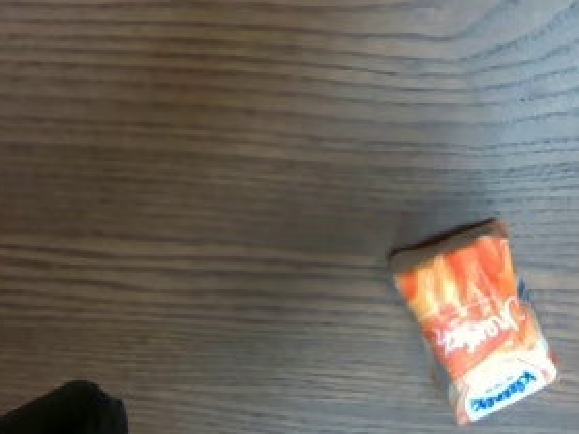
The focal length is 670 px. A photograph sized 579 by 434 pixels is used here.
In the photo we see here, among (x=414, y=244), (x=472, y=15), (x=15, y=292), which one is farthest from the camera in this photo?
(x=15, y=292)

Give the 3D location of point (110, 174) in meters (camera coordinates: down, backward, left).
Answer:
(-0.019, -0.313, 0.075)

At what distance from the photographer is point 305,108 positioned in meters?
0.295

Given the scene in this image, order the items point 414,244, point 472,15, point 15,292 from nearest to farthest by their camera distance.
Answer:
point 472,15, point 414,244, point 15,292

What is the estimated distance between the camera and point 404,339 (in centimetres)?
30.8

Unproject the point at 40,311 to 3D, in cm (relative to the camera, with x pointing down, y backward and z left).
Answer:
(4.1, -33.0, 10.7)

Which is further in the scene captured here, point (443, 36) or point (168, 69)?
point (168, 69)

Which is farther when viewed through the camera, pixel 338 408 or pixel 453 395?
pixel 338 408

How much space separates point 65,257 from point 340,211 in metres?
0.122

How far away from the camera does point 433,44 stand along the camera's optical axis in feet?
0.924

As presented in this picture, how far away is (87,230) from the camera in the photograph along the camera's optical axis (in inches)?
12.59

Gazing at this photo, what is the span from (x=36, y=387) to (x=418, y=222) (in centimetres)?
18.9

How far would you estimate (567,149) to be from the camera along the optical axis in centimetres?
28.1

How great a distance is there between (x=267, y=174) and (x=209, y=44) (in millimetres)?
60

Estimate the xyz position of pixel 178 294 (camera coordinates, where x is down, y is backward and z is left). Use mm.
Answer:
(34, -319, 47)

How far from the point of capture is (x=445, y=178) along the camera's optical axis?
0.292 m

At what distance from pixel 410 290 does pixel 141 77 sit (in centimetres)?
14.6

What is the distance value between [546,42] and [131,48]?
178mm

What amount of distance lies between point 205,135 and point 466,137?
0.372ft

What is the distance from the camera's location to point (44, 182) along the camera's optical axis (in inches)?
12.54

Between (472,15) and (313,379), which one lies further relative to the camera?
(313,379)

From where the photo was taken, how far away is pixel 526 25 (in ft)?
0.899

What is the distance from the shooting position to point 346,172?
0.298 metres
